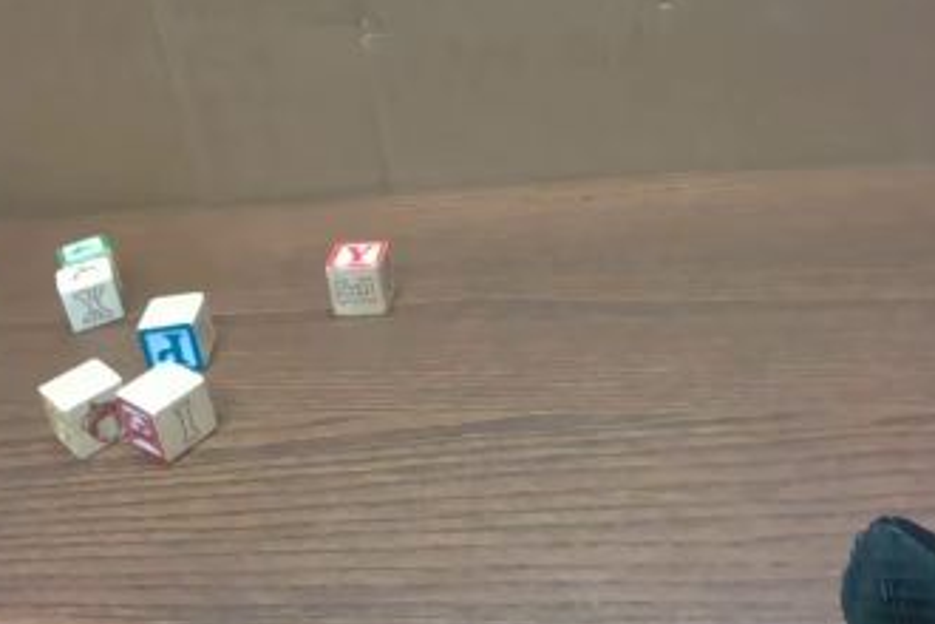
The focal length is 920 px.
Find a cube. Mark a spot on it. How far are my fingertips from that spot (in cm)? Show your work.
Where the fingertips would meet: pixel (407, 559), depth: about 9.5 cm
Cube: pixel (168, 409), depth: about 41.2 cm
Forward = object depth - fingertip depth = 41.2 - 9.5 = 31.7 cm
Right of the fingertips: about -10.8 cm
Down from the fingertips: about 4.9 cm
Distance = sqrt(forward^2 + right^2 + down^2) = sqrt(31.7^2 + (-10.8)^2 + 4.9^2) = 33.8 cm
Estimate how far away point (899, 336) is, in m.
0.42
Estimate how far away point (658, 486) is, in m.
0.36
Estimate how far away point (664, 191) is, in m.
0.59
